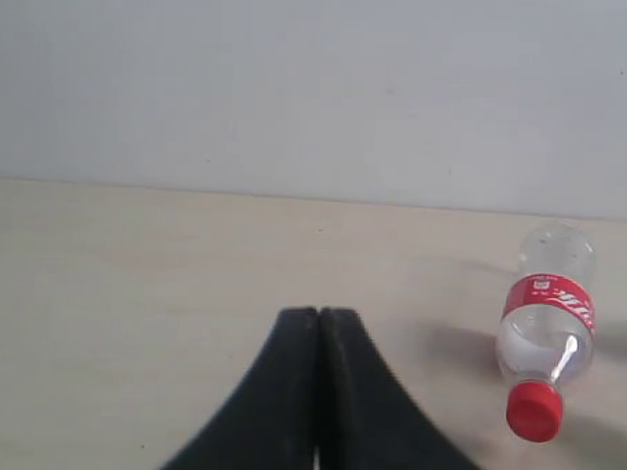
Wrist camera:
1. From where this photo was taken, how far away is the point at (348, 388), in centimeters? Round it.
About 9 cm
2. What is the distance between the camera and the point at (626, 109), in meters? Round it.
About 0.69 m
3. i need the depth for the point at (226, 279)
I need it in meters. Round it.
About 0.56 m
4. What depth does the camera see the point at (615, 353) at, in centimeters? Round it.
About 52 cm
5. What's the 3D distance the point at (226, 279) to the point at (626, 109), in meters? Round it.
About 0.44 m
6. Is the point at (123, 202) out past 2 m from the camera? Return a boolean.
False
